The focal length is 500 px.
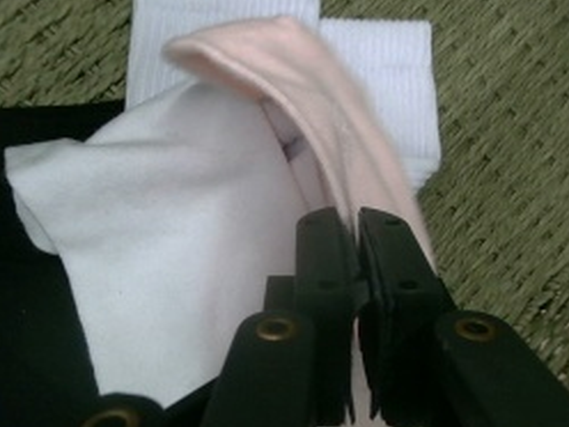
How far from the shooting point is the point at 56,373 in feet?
0.54

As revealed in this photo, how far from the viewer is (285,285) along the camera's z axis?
9.3 cm

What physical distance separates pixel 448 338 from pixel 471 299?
14.8 centimetres

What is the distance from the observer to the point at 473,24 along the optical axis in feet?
0.71

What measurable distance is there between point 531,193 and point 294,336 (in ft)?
0.60

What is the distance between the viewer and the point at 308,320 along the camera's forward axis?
7.4 cm

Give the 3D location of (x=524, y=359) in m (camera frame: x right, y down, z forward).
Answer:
(0.032, 0.019, 0.065)

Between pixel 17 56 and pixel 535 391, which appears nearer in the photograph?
pixel 535 391

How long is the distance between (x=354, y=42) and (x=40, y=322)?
0.498ft

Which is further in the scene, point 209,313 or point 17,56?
point 17,56

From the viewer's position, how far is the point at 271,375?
6.3 centimetres

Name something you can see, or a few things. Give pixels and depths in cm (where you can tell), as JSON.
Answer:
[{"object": "white sock", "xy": [159, 242], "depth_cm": 16.1}, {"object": "pink sock", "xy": [320, 90]}]

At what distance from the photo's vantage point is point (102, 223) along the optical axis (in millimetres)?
159

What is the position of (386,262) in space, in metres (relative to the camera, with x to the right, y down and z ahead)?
(0.018, 0.009, 0.088)

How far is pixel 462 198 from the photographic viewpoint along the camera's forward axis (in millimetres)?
210

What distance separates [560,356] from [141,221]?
15.4 centimetres

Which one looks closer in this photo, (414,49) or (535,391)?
(535,391)

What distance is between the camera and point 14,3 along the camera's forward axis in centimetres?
18.6
